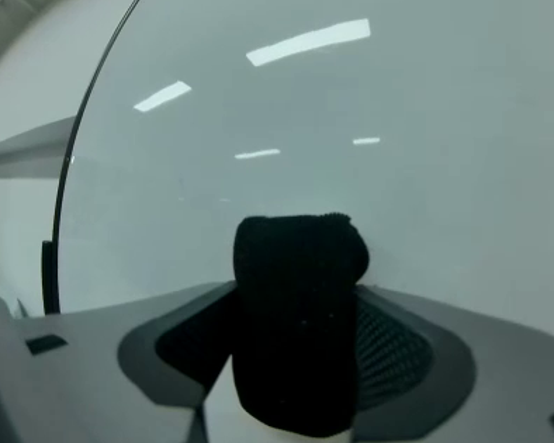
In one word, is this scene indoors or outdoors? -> Indoors
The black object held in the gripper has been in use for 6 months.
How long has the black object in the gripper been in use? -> 6 months
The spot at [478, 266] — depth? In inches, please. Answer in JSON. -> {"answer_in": 3.4}
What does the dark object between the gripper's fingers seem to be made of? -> Fabric or felt
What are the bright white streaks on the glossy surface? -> Reflections of lights
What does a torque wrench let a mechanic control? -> It lets a mechanic control how much turning force is applied to a bolt or nut.
